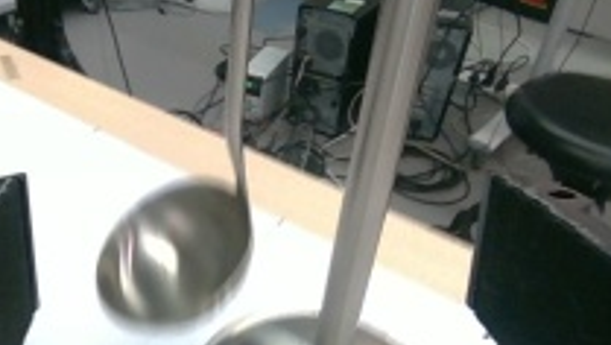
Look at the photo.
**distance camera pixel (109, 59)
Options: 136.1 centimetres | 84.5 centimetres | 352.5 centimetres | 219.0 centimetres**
219.0 centimetres

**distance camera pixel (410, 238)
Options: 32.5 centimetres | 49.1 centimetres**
49.1 centimetres

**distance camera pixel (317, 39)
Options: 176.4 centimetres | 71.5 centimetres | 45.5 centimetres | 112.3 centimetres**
176.4 centimetres

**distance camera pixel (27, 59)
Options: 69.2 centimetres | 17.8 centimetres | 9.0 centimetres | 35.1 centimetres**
69.2 centimetres

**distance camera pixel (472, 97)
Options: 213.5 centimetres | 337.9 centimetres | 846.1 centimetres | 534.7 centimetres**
213.5 centimetres

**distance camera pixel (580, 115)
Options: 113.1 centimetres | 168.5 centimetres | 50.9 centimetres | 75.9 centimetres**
113.1 centimetres

